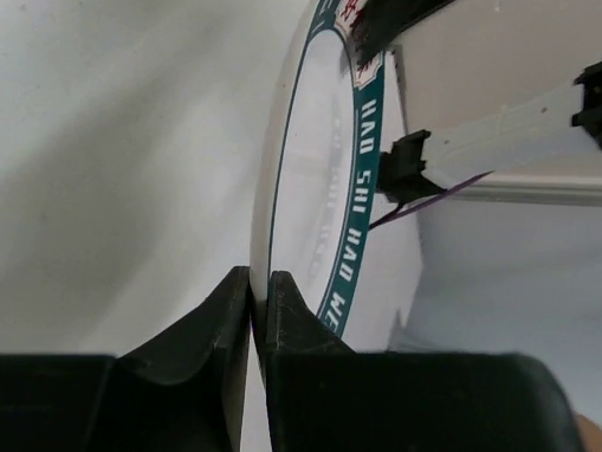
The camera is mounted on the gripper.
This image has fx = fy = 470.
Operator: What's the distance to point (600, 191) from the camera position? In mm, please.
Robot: Approximately 861 millimeters.
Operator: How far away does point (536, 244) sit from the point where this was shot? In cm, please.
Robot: I'd estimate 110.2 centimeters.
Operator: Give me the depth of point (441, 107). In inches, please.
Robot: Roughly 36.7 inches.
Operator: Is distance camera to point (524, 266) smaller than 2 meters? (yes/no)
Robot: yes
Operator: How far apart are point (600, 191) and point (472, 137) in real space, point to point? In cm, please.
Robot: Around 45.7 centimeters.
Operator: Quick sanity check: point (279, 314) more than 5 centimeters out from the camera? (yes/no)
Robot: yes
